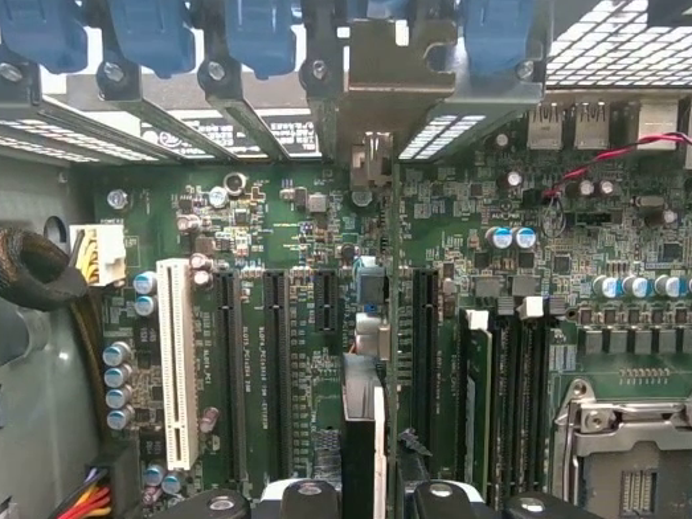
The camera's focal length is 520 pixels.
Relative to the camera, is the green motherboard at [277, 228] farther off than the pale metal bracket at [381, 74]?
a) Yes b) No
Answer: a) Yes
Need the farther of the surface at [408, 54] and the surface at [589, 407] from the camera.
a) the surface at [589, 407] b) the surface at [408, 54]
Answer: a) the surface at [589, 407]
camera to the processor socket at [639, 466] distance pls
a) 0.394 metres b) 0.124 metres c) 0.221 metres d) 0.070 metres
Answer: c) 0.221 metres
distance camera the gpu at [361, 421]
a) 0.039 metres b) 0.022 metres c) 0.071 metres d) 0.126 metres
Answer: d) 0.126 metres
